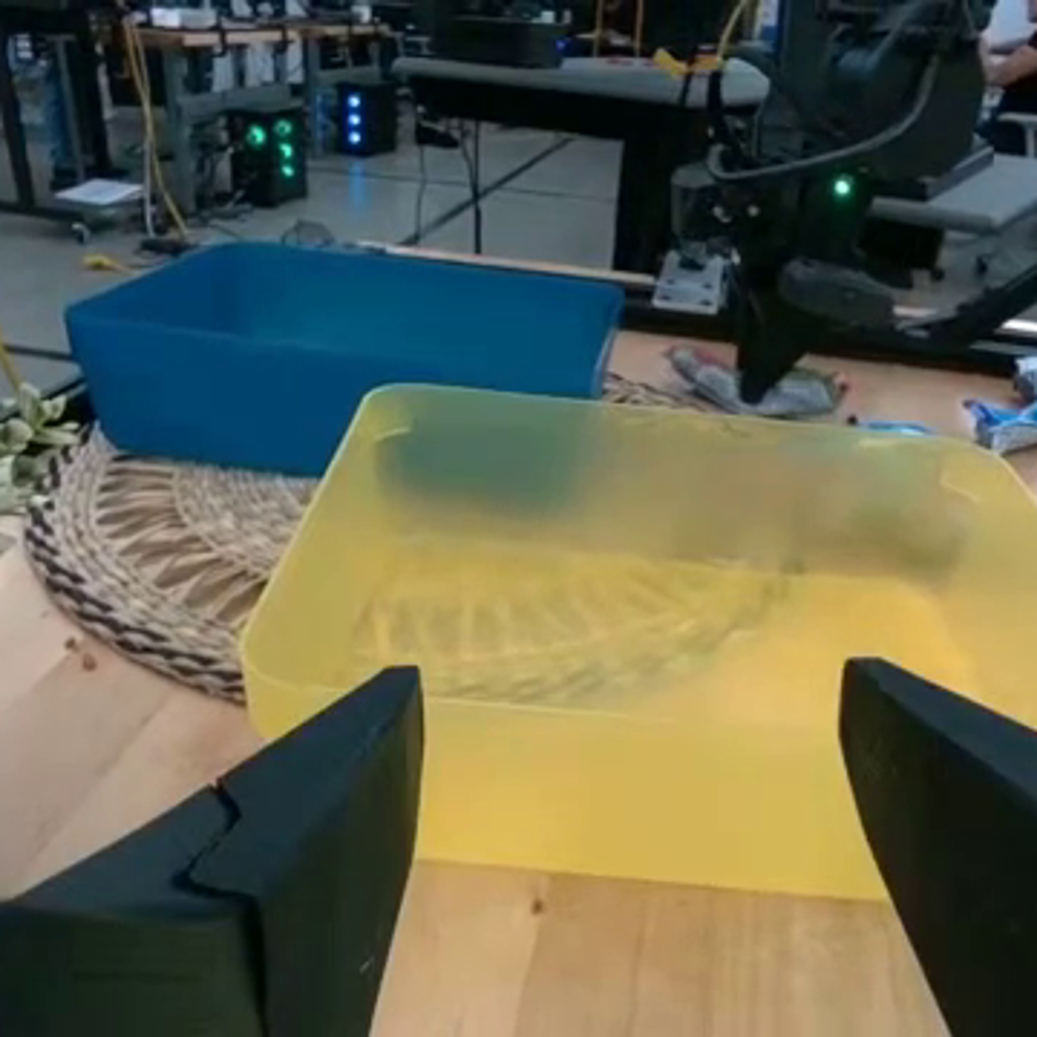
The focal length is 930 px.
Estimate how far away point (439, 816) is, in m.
0.260
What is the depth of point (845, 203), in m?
0.494
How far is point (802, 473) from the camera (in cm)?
39.4
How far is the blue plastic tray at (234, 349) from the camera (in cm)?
44.0
